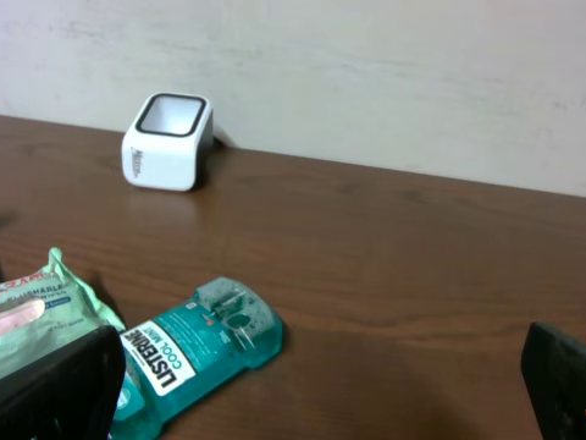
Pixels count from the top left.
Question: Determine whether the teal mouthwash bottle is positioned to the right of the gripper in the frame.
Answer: No.

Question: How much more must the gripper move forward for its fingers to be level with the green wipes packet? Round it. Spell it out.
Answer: Twelve centimetres.

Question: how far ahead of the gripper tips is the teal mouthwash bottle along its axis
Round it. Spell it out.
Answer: Thirteen centimetres.

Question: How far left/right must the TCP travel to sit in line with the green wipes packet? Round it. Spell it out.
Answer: Left: twenty centimetres.

